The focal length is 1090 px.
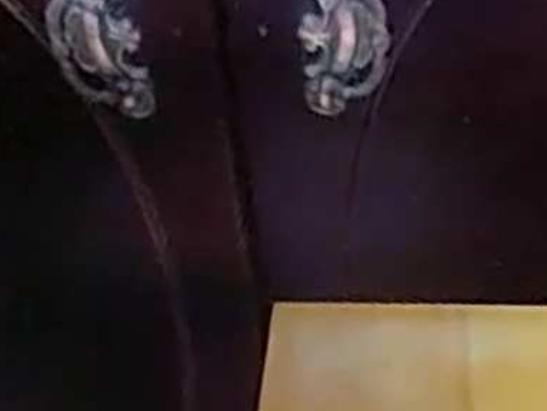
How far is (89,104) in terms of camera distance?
54.7 cm

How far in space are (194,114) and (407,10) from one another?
11.9 centimetres

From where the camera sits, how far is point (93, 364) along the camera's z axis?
61.5cm

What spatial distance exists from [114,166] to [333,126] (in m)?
0.115

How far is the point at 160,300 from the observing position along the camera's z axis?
603 millimetres

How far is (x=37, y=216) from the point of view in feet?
1.910

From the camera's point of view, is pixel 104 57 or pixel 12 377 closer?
pixel 104 57

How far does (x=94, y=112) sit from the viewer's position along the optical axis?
0.550 metres

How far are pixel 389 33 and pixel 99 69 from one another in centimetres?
14.0

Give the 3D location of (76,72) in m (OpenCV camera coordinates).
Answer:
(-0.094, -0.064, 0.535)

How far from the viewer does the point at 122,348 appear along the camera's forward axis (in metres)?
0.612

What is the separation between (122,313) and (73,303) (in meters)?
0.027

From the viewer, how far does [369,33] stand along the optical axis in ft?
1.671

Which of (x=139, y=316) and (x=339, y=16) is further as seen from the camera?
(x=139, y=316)

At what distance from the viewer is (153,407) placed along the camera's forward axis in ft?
2.028

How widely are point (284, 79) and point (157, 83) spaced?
62 mm

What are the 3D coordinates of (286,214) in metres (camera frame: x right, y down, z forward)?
(0.007, 0.005, 0.576)

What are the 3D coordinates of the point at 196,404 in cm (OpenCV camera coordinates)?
(-4.4, 11.3, 62.0)

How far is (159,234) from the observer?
0.587m

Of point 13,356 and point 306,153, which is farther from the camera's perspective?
point 13,356

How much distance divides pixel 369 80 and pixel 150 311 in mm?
183
